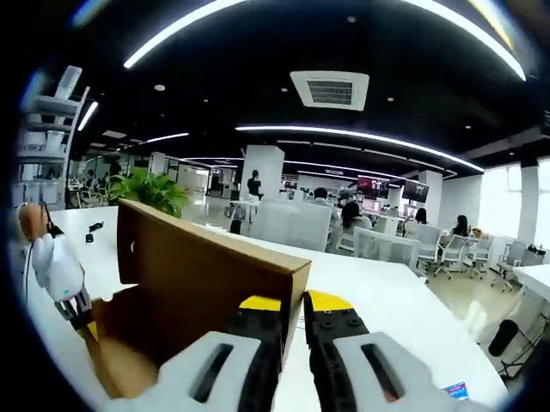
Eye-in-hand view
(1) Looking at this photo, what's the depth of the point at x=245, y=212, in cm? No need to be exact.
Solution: 414
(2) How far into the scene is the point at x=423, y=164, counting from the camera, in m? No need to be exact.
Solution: 3.98
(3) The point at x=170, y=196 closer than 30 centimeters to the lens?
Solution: no
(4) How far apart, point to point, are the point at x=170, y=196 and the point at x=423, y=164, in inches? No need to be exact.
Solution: 220
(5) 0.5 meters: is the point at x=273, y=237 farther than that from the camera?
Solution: yes
